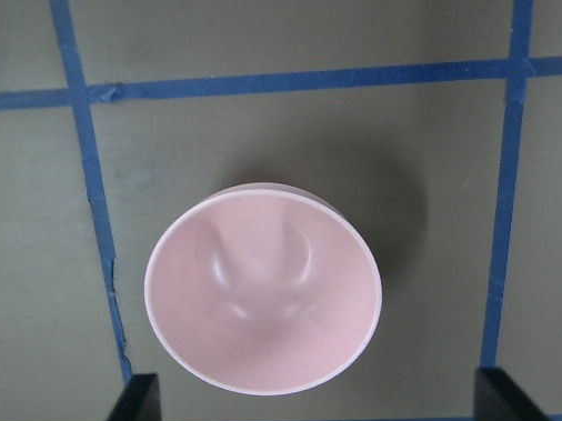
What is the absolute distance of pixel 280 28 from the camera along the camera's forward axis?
26.3 centimetres

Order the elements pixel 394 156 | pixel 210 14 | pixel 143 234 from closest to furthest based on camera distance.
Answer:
pixel 210 14, pixel 394 156, pixel 143 234

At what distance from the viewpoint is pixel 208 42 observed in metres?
0.27

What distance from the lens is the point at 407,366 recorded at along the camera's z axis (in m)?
0.34

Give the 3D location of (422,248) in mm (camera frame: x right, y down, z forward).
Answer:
(84, 22, 308)

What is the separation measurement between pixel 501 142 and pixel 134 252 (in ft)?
0.73

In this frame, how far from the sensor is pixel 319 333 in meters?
0.30

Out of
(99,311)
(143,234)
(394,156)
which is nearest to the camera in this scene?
(394,156)

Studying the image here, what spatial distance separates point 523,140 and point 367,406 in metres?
0.20

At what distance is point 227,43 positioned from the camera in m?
0.27

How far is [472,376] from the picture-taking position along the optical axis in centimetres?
34.2

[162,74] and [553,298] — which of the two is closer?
[162,74]

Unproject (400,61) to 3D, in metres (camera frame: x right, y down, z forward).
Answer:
(0.062, -0.078, 0.268)

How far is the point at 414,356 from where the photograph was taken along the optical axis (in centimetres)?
33.8

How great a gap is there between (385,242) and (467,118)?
8.4cm

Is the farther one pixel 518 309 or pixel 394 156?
pixel 518 309

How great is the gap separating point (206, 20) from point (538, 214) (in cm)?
21.5

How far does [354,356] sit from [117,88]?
19.0 cm

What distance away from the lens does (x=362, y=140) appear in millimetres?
284

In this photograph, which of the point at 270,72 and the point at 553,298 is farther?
the point at 553,298

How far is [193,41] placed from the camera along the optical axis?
267 mm

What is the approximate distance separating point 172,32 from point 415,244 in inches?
7.16

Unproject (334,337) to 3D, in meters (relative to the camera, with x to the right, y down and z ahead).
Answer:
(0.030, 0.070, 0.287)
